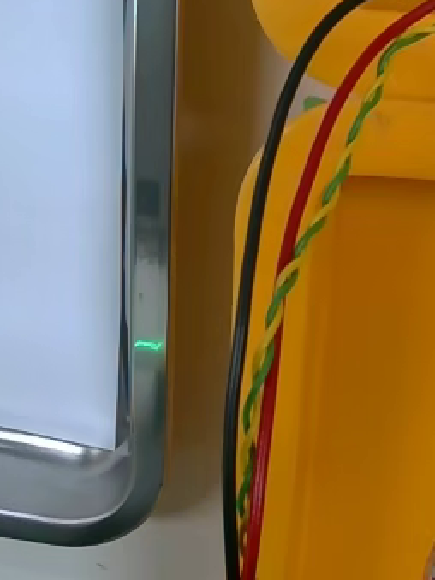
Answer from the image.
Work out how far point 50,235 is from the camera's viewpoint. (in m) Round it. ~0.22 meters
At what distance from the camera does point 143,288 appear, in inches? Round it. ~8 inches
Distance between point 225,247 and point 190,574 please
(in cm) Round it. ~13 centimeters
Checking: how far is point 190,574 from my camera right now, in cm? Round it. ~26 centimeters
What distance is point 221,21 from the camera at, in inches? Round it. ~8 inches
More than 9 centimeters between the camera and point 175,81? yes
